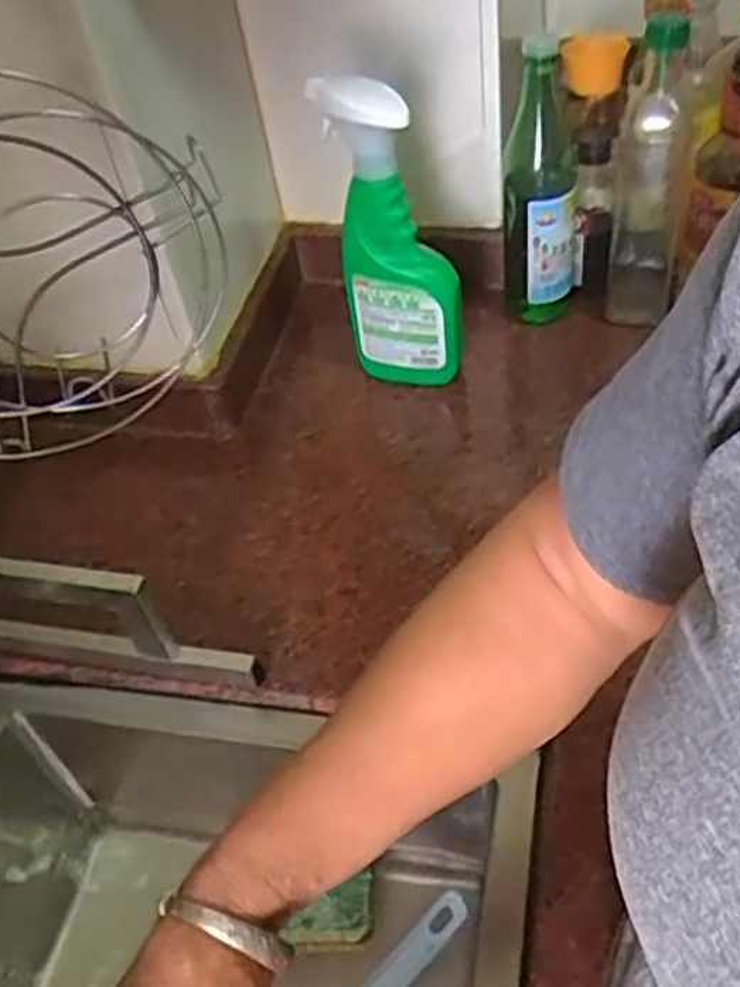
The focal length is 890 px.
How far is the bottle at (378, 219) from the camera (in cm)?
73.9
